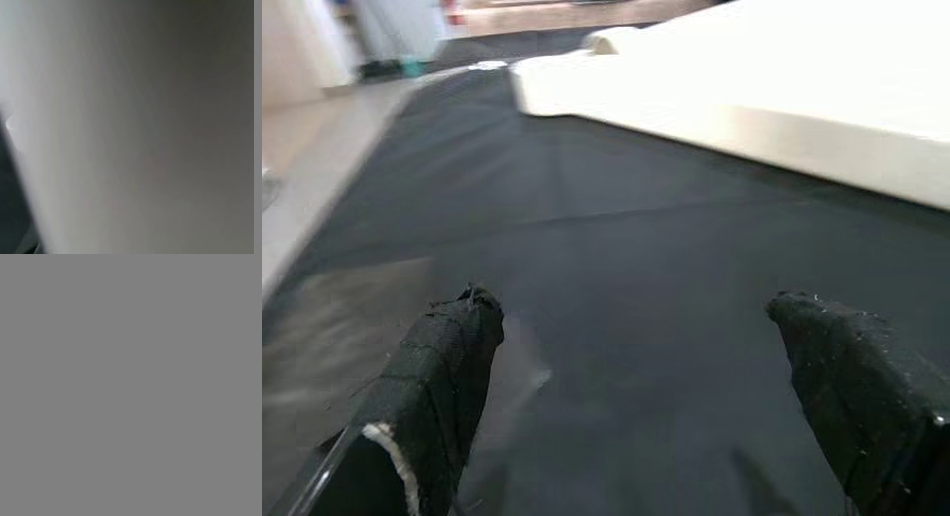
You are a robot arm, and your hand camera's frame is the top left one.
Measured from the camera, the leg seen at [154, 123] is 4.8 centimetres away.
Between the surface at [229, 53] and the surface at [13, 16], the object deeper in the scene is the surface at [13, 16].
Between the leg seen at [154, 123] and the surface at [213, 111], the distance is 1.0 centimetres.
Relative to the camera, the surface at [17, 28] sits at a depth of 6.3 centimetres.
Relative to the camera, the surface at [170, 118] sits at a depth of 4.7 centimetres.
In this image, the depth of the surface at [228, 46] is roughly 4.3 centimetres.
